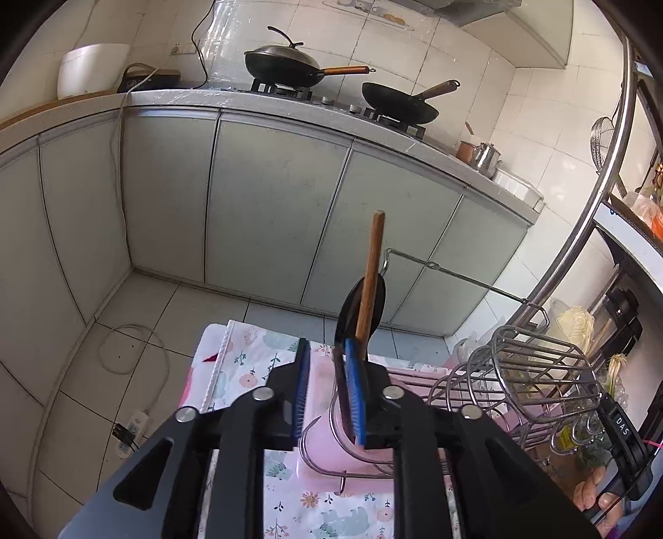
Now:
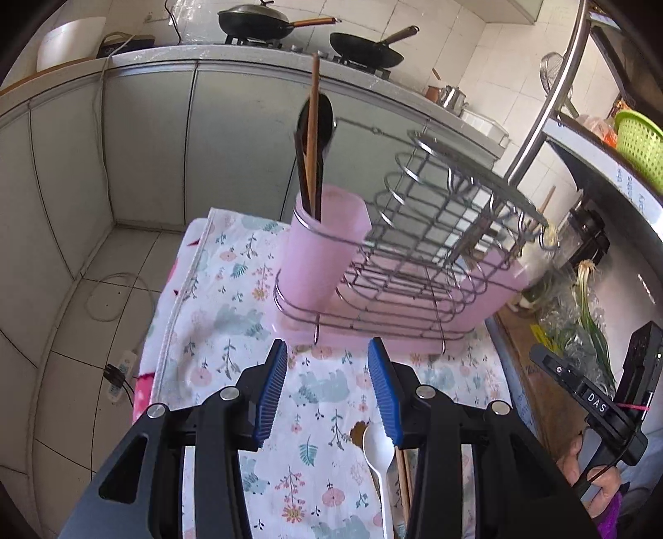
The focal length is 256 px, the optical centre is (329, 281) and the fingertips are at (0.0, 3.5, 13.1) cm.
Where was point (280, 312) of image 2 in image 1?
[304, 464]
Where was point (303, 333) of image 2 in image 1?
[328, 480]
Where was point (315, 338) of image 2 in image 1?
[341, 488]
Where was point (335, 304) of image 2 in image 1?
[363, 466]
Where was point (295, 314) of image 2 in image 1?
[320, 470]
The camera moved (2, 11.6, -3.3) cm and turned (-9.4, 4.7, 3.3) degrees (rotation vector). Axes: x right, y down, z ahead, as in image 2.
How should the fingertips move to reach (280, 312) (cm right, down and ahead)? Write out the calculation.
Same point in image 1: (304, 464)
Lens distortion: too large to triangulate
Depth by eye: about 26.7 cm
Right of the camera = (x - centre x) * depth / focal length = (280 - 329) * 26.7 / 256 = -5.1 cm
Down from the camera = (y - centre y) * depth / focal length = (312 - 281) * 26.7 / 256 = 3.2 cm
From the fingertips = (right, down, depth) - fingertips = (-5.1, 3.2, 26.7) - (0.0, 3.5, 13.1) = (-5.1, -0.3, 13.6) cm
Would the fingertips close on that exact spot? no
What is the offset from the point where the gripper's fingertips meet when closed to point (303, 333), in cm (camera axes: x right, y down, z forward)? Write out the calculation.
Same point in image 1: (328, 480)
Lens distortion: too large to triangulate
Depth by eye: about 26.3 cm
Right of the camera: about -2.7 cm
Down from the camera: about 5.5 cm
From the fingertips = (right, down, depth) - fingertips = (-2.7, 5.5, 26.3) - (0.0, 3.5, 13.1) = (-2.7, 2.0, 13.2) cm
Would the fingertips close on that exact spot? no
